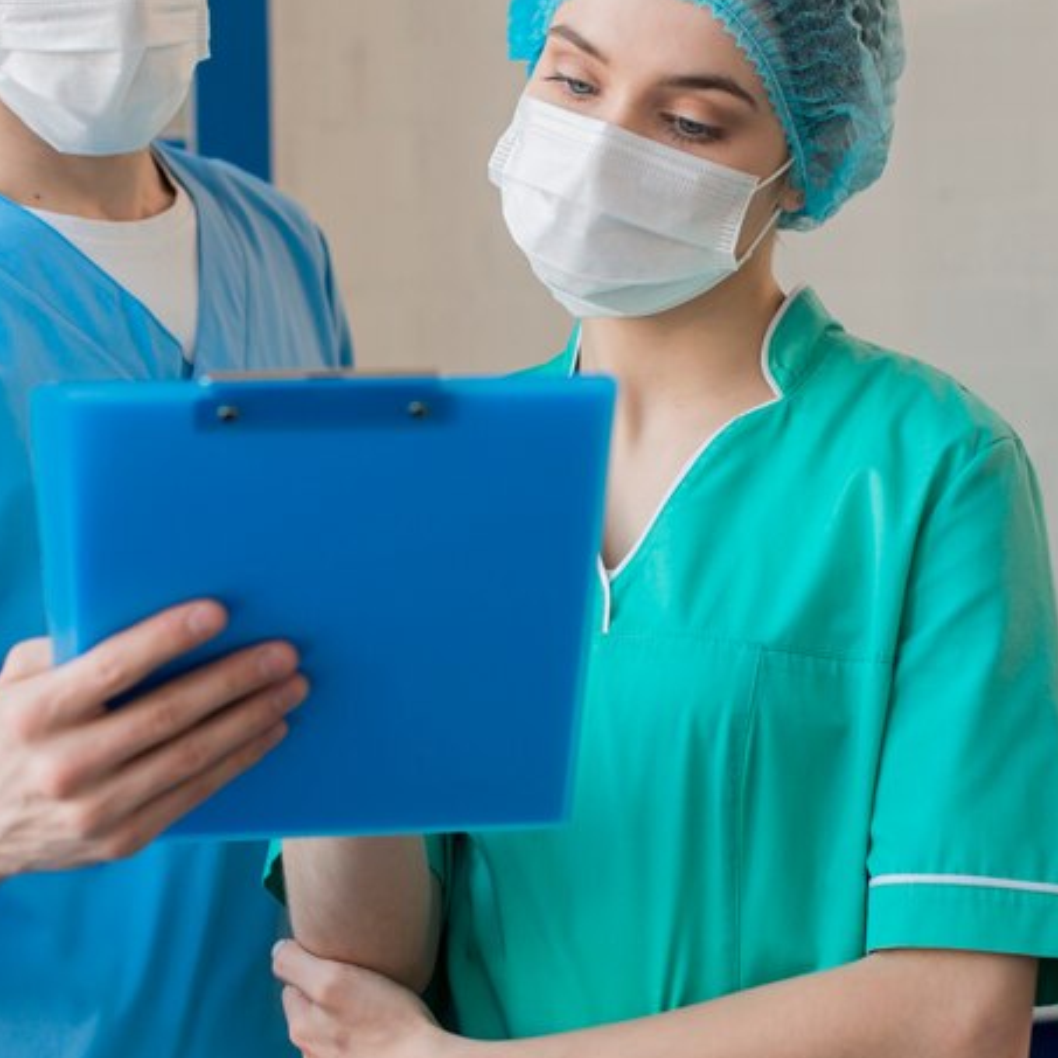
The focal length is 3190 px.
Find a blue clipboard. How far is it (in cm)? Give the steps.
Location: (351, 578)
Opposite edges: (33, 433), (580, 680)
Size in the image = √((580 - 33)² + (680 - 433)²) = 600 px
True size ≈ 24.9 cm
Depth = focal length × true size / size in the image = 3190 × 24.9 / 600 = 132.4 cm
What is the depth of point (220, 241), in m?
1.851
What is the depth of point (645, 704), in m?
1.582
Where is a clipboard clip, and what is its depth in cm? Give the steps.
Location: (318, 398)
Opposite edges: (199, 400), (444, 398)
Size in the image = √((444 - 199)² + (400 - 398)²) = 245 px
True size ≈ 9.9 cm
Depth = focal length × true size / size in the image = 3190 × 9.9 / 245 = 128.9 cm
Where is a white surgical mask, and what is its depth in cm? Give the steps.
Location: (620, 213)
Opposite edges: (491, 164), (746, 260)
Size in the image = √((746 - 491)² + (260 - 164)²) = 272 px
True size ≈ 14.2 cm
Depth = focal length × true size / size in the image = 3190 × 14.2 / 272 = 166.5 cm
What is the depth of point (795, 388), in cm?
163.9
